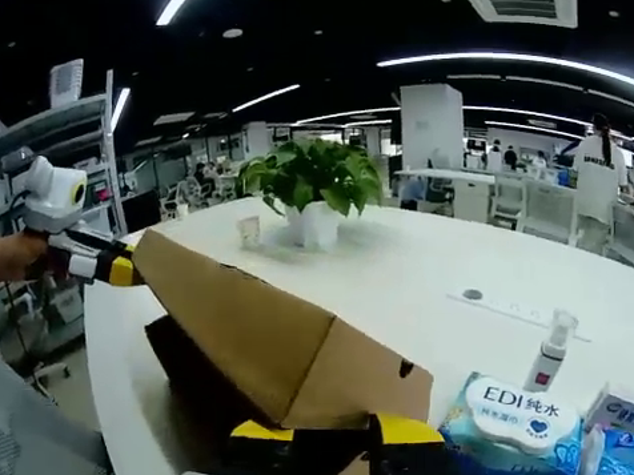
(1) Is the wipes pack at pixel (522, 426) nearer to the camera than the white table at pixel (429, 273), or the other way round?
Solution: The wipes pack
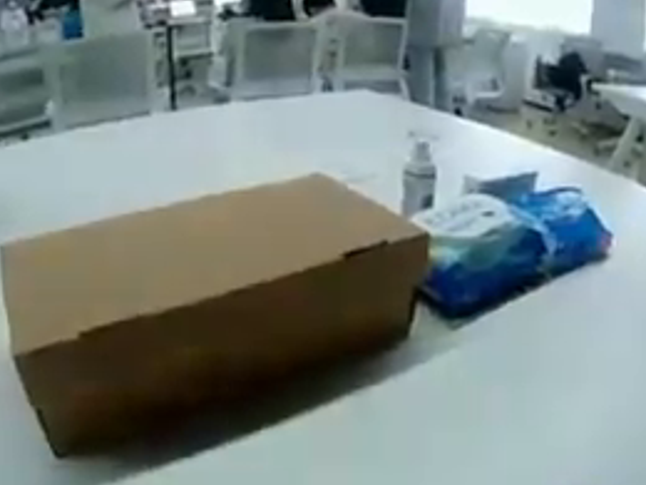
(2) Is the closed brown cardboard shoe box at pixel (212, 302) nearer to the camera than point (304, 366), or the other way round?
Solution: The closed brown cardboard shoe box at pixel (212, 302)
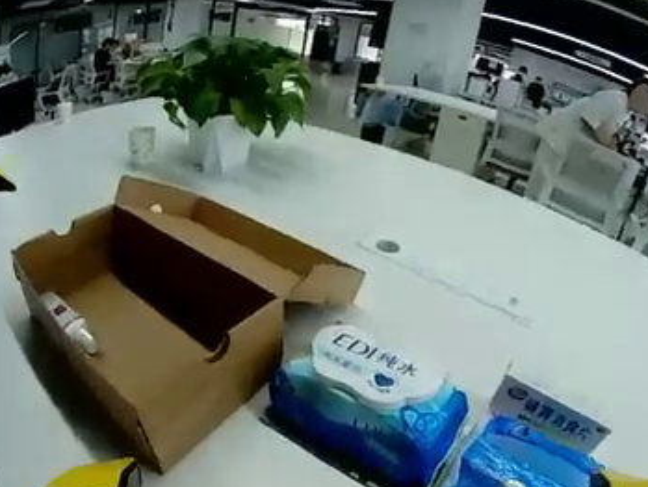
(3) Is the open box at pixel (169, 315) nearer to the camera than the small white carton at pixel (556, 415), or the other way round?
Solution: The small white carton
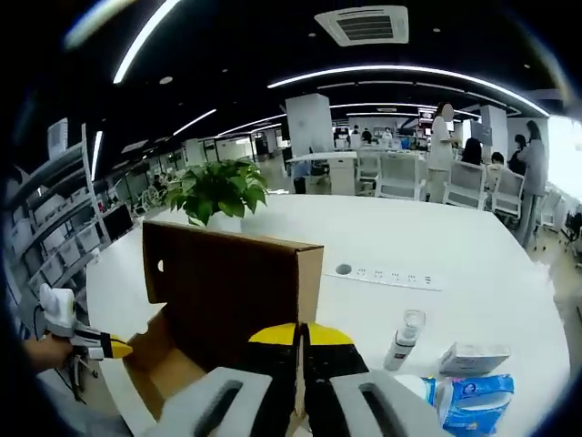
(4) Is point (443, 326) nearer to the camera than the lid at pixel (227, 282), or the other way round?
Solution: The lid at pixel (227, 282)
